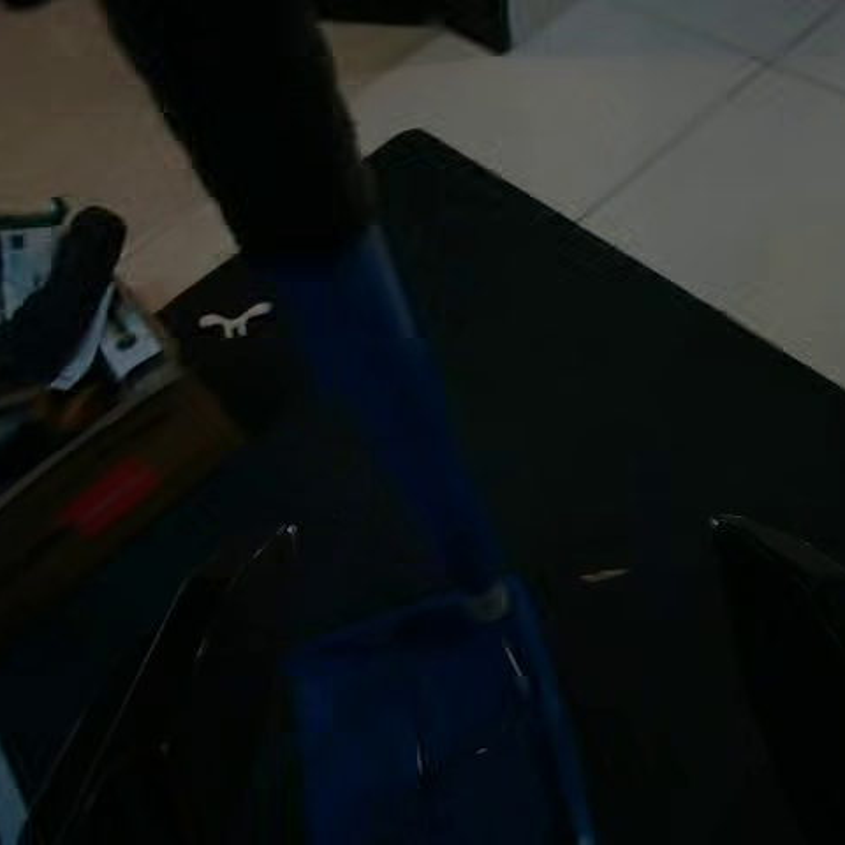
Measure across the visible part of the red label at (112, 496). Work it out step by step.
True size ≈ 9.6 cm
Edge pixels: (74, 529), (149, 466)
Size in the image = sqrt((149 - 74)^2 + (529 - 466)^2) = 98 px
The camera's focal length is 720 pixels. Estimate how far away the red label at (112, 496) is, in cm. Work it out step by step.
Distance from the camera = focal length * true size / size in the image = 720 * 9.6 / 98 = 70.5 cm
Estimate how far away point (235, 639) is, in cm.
8.4
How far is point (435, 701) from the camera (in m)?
0.651
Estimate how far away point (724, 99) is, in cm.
106.2
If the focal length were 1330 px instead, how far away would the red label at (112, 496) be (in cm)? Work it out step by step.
Distance from the camera = focal length * true size / size in the image = 1330 * 9.6 / 98 = 130.3 cm
